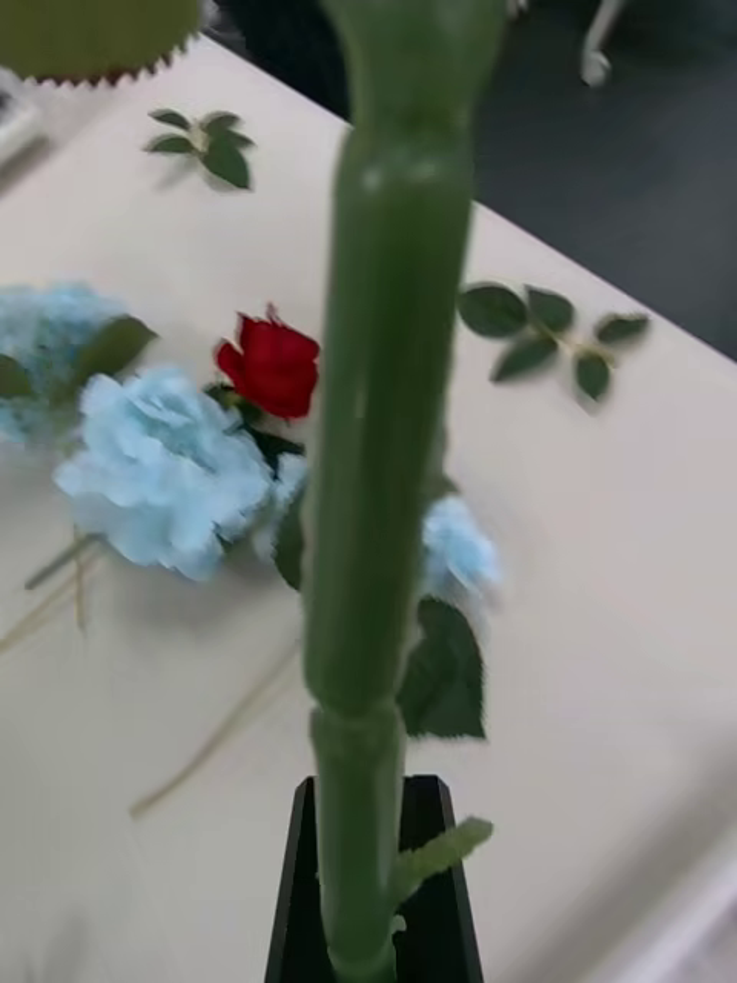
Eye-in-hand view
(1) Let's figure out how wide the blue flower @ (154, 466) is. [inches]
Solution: 6.0in
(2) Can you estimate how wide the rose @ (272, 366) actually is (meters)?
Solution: 0.069m
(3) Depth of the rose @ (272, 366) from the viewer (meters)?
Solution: 0.455m
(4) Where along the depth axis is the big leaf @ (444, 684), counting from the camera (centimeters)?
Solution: 39.8cm
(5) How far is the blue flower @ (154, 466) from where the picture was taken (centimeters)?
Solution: 40.2cm
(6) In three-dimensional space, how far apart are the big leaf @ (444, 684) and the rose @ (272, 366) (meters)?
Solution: 0.259m
